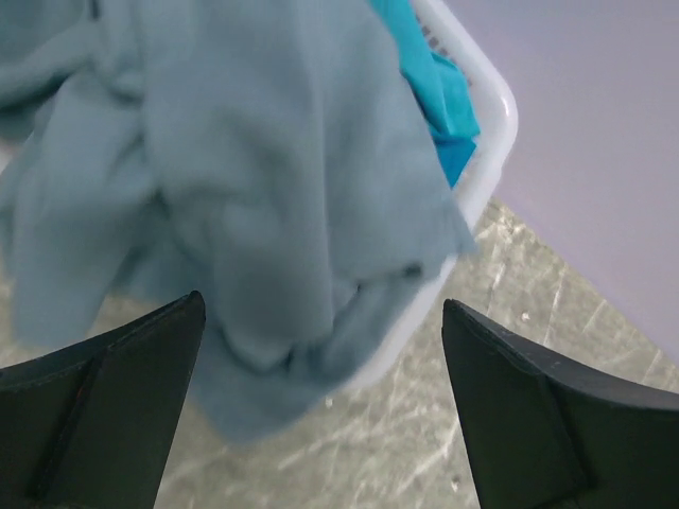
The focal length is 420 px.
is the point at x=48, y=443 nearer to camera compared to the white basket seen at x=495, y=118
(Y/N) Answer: Y
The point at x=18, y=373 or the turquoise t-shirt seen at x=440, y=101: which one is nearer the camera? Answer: the point at x=18, y=373
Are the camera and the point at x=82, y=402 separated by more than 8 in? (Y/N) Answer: N
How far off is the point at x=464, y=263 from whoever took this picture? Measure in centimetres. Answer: roughly 43.3 cm
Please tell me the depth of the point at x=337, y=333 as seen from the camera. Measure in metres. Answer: roughly 0.208 m
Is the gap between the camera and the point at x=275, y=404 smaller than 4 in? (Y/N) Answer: N
